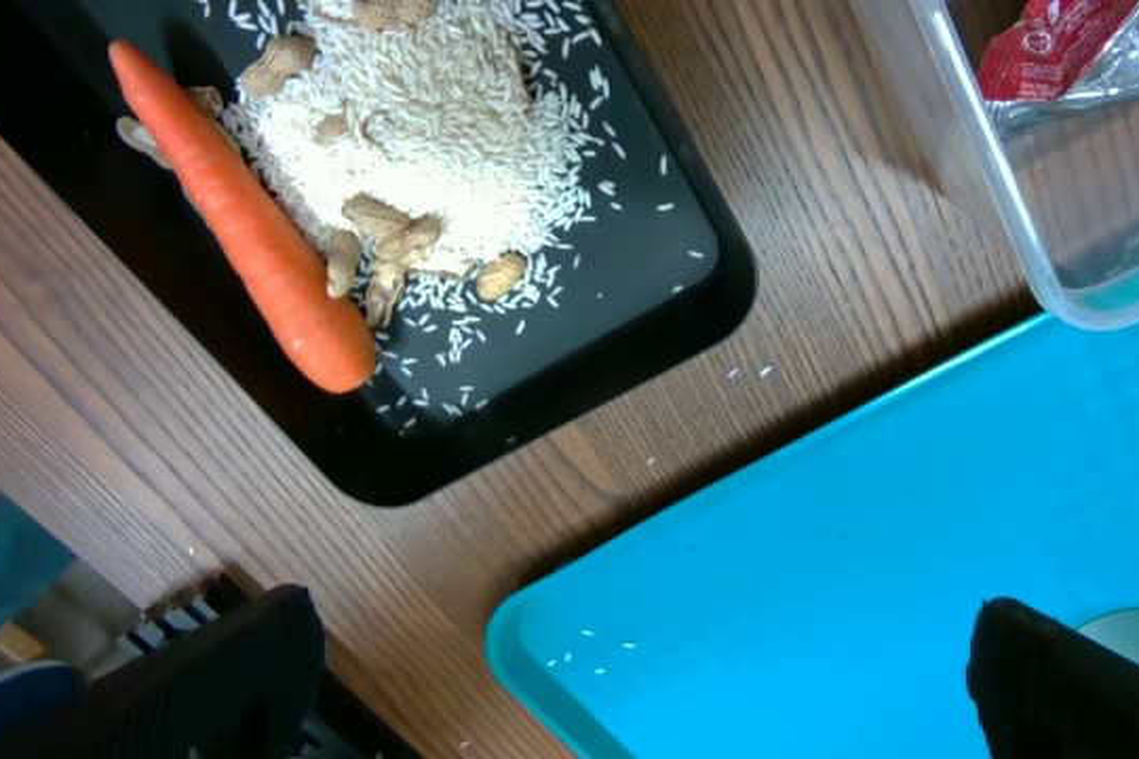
Q1. Depth of the black tray at x=652, y=302 from the viewer?
1. 50.9 cm
2. 170.2 cm
3. 93.1 cm
4. 27.8 cm
A1. 4. 27.8 cm

Q2. Set the gripper width for the carrot at x=319, y=327: how wide is it?
A2. 2.3 cm

Q3. For the log: distance between the teal tray at x=1078, y=475 and the carrot at x=319, y=327?
1. 33.1 cm
2. 47.0 cm
A3. 1. 33.1 cm

Q4. What's the distance from my viewpoint to the teal tray at x=1078, y=475?
1. 60.4 cm
2. 31.1 cm
A4. 2. 31.1 cm

